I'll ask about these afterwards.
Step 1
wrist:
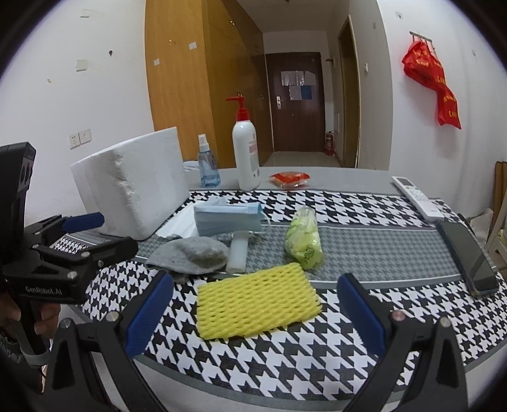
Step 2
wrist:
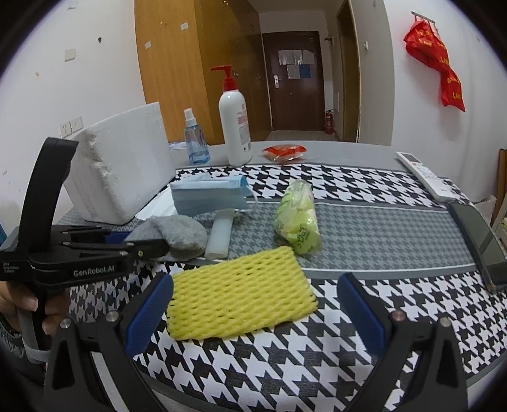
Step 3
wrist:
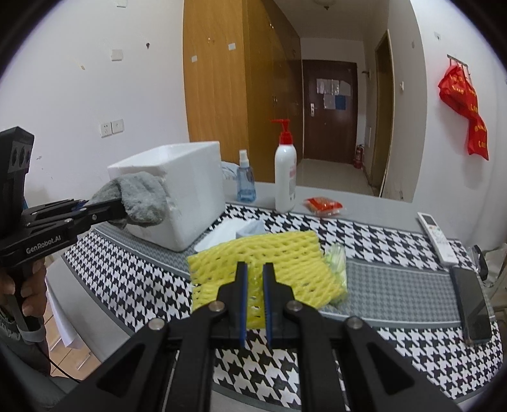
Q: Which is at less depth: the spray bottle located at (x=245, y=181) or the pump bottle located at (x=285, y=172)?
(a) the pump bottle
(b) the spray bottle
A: (a) the pump bottle
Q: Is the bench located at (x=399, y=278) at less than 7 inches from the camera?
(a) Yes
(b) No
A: (b) No
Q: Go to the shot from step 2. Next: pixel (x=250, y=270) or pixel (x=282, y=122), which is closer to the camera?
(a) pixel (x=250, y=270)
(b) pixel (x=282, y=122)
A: (a) pixel (x=250, y=270)
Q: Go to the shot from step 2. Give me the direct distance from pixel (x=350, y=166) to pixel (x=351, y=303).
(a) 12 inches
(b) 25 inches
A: (a) 12 inches
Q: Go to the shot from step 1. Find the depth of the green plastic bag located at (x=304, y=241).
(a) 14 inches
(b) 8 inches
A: (b) 8 inches
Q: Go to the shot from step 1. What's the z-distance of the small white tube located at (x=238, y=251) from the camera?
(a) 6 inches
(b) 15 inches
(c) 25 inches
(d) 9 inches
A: (d) 9 inches
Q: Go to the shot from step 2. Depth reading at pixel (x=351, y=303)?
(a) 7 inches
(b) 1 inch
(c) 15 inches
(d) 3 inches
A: (d) 3 inches
